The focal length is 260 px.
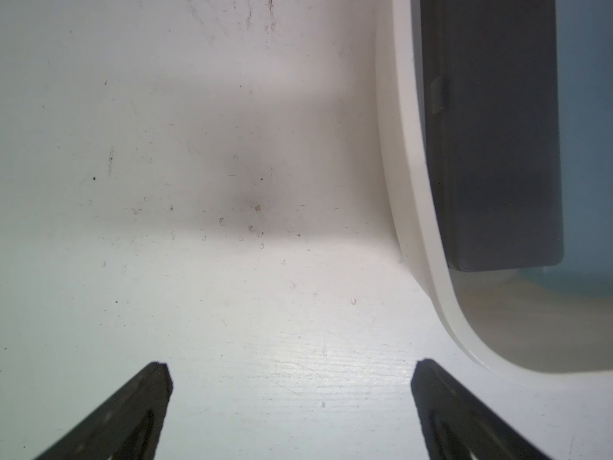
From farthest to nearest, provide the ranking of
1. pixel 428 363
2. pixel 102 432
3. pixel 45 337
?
pixel 45 337 > pixel 428 363 > pixel 102 432

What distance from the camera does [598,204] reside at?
179mm

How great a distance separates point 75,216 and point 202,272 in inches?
3.79

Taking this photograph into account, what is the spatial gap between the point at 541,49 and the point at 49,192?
1.082ft

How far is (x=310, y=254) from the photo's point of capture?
19.3 centimetres

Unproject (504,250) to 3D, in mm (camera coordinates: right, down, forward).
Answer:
(117, 11, 159)

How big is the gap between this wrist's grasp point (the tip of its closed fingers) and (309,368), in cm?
11.1

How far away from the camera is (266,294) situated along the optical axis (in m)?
0.190

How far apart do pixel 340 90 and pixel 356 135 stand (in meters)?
0.033

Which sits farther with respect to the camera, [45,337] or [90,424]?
[45,337]

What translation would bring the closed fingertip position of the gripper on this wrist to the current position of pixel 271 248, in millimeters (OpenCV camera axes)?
(-21, -37, 94)

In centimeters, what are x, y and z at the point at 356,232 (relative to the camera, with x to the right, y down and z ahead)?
(3.7, 0.2, 19.7)

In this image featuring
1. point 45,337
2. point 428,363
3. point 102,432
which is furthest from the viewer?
point 45,337

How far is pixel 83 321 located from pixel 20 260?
5.9 centimetres

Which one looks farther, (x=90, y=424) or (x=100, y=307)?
(x=100, y=307)

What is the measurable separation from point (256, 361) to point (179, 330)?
2.40 inches

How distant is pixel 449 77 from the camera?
0.506 ft

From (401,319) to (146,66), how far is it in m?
0.256

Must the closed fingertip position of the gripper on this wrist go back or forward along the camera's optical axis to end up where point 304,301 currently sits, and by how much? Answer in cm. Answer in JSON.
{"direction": "forward", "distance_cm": 9.8}

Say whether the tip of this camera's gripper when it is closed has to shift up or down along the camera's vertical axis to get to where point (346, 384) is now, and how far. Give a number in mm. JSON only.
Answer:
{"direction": "down", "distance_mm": 61}

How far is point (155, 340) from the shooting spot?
0.183m

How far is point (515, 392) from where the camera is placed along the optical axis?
21.4cm

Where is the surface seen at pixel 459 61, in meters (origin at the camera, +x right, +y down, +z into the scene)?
(0.089, -0.092, 0.154)

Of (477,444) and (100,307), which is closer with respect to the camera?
(477,444)

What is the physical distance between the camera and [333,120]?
0.631 feet

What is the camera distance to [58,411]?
0.176 metres

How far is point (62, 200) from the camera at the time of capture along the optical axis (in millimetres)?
173
